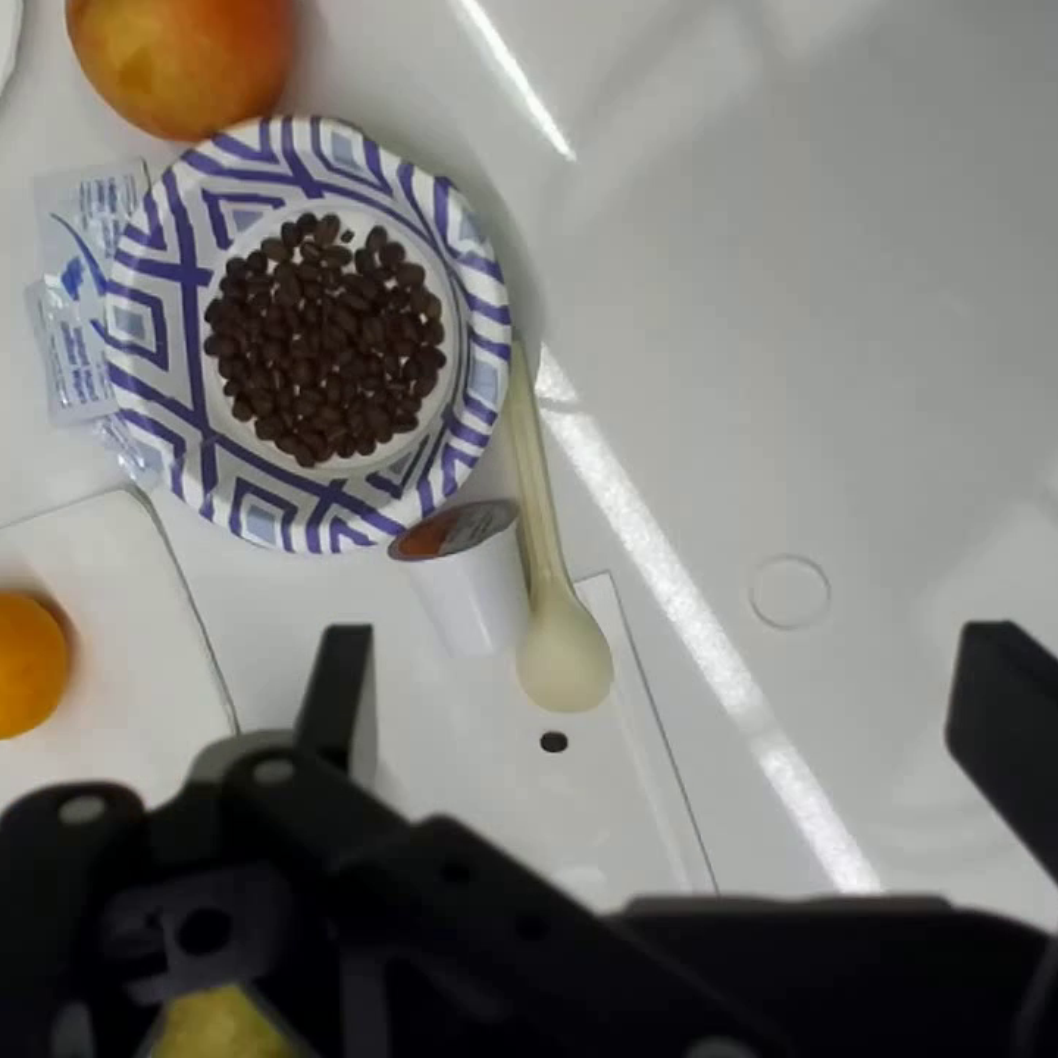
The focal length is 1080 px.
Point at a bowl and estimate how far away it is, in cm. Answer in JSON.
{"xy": [284, 166], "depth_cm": 37.7}
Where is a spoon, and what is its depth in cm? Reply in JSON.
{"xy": [565, 659], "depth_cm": 41.0}
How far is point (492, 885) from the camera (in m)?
0.090
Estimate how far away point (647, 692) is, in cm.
41.2
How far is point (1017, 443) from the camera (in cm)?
36.1
